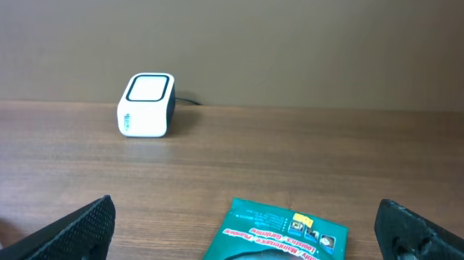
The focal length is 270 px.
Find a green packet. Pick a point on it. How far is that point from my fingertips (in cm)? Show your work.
Where the fingertips would meet: pixel (244, 211), depth ≈ 9.5 cm
Green packet: pixel (267, 234), depth ≈ 28.1 cm
Ahead = object depth − fingertip depth = 28.1 − 9.5 = 18.6 cm
Right of the fingertips ≈ 2.3 cm
Down from the fingertips ≈ 9.3 cm
Straight-line distance = √(ahead² + right² + down²) = √(18.6² + 2.3² + 9.3²) = 20.9 cm
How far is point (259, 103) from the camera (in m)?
0.65
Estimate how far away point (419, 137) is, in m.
0.53
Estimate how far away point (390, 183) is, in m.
0.40
